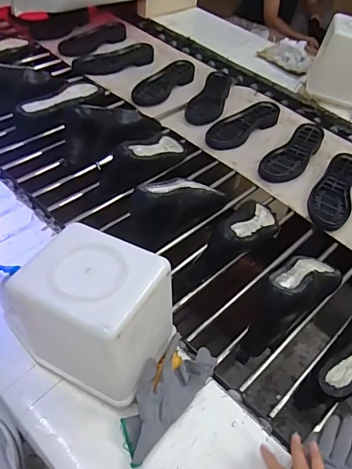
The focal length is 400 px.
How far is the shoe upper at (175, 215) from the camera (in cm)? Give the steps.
Edges: (128, 241), (210, 187)
True size ≈ 19.0 cm
Apparent size = √((210 − 128)² + (241 − 187)²) = 98 px
Distance = focal length × true size / apparent size = 400 × 19.0 / 98 = 77.6 cm
